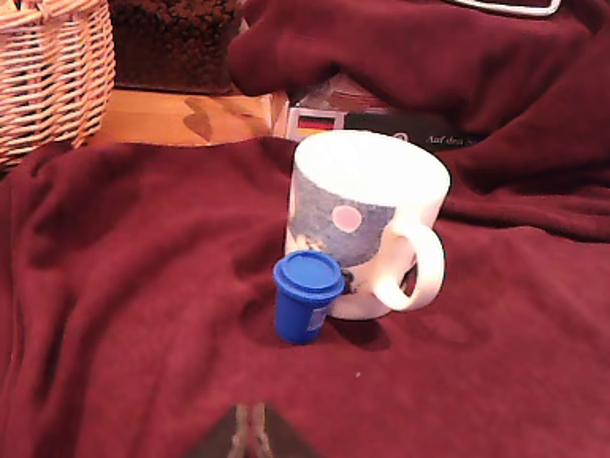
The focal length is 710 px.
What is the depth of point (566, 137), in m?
0.496
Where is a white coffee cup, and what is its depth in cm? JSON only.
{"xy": [368, 192], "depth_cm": 36.4}
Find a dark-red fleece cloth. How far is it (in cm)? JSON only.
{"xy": [529, 420], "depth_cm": 35.3}
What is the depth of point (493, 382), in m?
0.371
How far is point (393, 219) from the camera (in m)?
0.358
